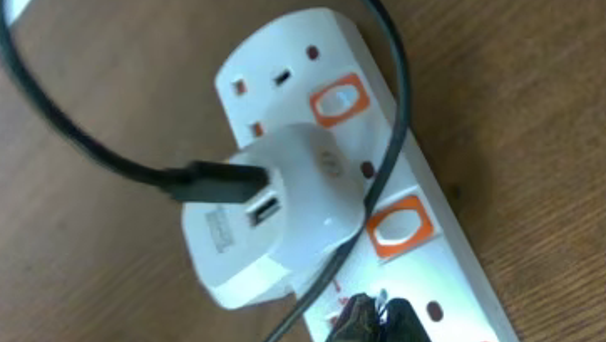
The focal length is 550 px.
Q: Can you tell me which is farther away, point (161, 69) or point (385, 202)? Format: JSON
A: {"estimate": "point (161, 69)"}
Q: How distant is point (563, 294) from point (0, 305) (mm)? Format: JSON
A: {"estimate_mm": 384}
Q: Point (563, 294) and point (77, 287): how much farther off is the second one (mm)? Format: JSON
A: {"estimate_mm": 185}
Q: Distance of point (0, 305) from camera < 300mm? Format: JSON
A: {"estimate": false}
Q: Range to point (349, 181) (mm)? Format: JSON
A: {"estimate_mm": 186}
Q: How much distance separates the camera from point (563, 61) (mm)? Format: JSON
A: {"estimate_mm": 180}
